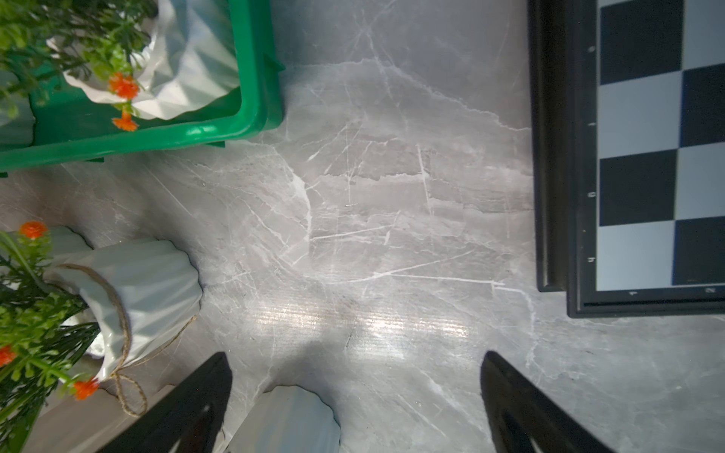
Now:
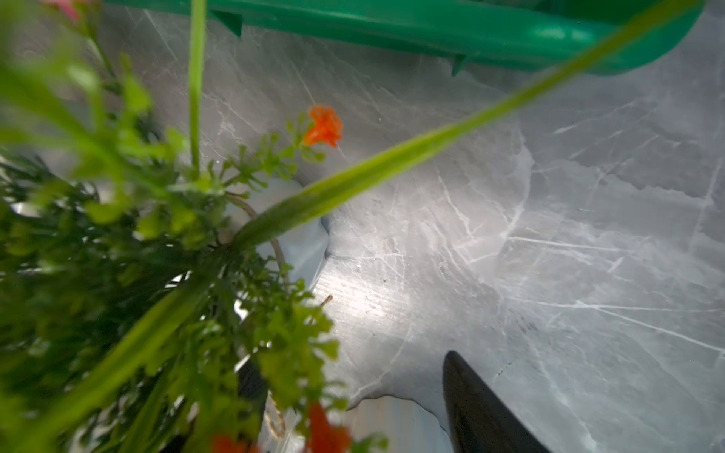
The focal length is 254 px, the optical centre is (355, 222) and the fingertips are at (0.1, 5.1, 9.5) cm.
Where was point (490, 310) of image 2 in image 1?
[320, 297]
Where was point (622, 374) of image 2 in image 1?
[431, 322]
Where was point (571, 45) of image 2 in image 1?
[209, 134]
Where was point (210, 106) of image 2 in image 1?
[106, 206]
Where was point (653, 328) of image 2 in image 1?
[434, 278]
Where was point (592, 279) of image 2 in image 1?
[377, 253]
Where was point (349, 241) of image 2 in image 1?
[212, 272]
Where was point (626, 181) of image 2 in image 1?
[366, 177]
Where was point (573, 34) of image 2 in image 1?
[204, 129]
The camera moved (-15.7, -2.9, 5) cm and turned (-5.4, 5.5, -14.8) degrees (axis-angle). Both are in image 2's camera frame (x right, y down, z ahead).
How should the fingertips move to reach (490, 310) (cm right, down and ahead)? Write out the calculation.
In image 1: (320, 297)
Lens distortion: small
With the camera's turn undone = (320, 297) rotated by (5.4, -5.5, 14.8) degrees = (281, 259)
Parallax in x = 281 − 490 = -209 px
Pixels from centre = 281 − 355 = -74 px
Depth = (focal length × move right − pixels from centre × move ahead) / parallax = (254 × (-15.7) − (-74) × 5) / (-209) = (-3987.8 − (-370)) / (-209) = -3617.8 / (-209) = 17.3 cm
Right of the camera ≈ 9.2 cm
Down from the camera ≈ 5.6 cm
From the fingertips = (right, down, depth) − fingertips = (9.2, 5.6, 17.3) − (0.1, 5.1, 9.5) = (9.1, 0.5, 7.8) cm
If I closed now, would that point be between the fingertips? no
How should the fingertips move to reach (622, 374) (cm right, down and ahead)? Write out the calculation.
In image 1: (431, 322)
Lens distortion: small
With the camera's turn undone = (431, 322) rotated by (5.4, -5.5, 14.8) degrees = (380, 306)
Parallax in x = 380 − 622 = -242 px
Pixels from centre = 380 − 355 = 25 px
Depth = (focal length × move right − pixels from centre × move ahead) / parallax = (254 × (-15.7) − 25 × 5) / (-242) = (-3987.8 − 125) / (-242) = -4112.8 / (-242) = 17.0 cm
Right of the camera ≈ 17.9 cm
Down from the camera ≈ 9.5 cm
From the fingertips = (right, down, depth) − fingertips = (17.9, 9.5, 17.0) − (0.1, 5.1, 9.5) = (17.8, 4.4, 7.5) cm
If I closed now, would that point be between the fingertips? no
